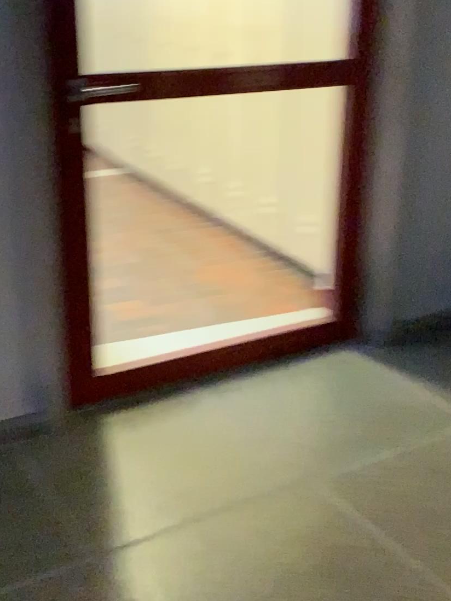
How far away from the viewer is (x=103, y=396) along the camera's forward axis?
296 cm

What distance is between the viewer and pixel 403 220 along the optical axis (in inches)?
129

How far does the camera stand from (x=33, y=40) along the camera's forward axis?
2.36m

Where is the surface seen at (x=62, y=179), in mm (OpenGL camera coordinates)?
(-473, 350, -2506)

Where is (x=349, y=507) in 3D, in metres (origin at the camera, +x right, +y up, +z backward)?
(0.34, -0.57, -2.41)

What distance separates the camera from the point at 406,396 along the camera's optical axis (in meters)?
3.04

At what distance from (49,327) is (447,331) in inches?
66.6

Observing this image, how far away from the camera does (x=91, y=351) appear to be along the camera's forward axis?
303 cm

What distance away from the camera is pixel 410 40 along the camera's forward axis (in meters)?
3.03

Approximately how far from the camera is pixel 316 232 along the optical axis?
13.5 feet

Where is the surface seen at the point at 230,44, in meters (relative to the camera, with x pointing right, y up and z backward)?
(0.03, 1.38, -4.65)

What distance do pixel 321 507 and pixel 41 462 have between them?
84 cm

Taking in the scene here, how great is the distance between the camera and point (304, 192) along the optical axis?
163 inches

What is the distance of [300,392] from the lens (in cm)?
307
